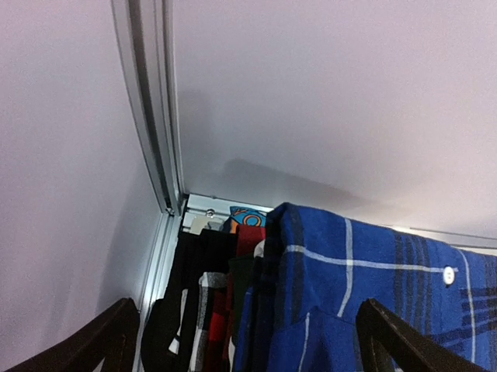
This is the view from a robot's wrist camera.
- Is it wrong to say that the plaid at column 211, row 280 sits right of the white button at column 449, row 275 from the camera's point of view?
[a] yes
[b] no
- [a] yes
- To crop this photo so the plaid at column 211, row 280 stays in but the white button at column 449, row 275 is cut off, which side should I trim from, right or left?
[a] left
[b] right
- [b] right
- Using a camera frame where z increases straight out from the lens, is the z value of the plaid at column 211, row 280 smaller than that of the white button at column 449, row 275?
[a] no
[b] yes
- [a] no
- Would the plaid at column 211, row 280 need a longer hook than the white button at column 449, row 275 to pull it in to the camera?
[a] no
[b] yes
- [b] yes
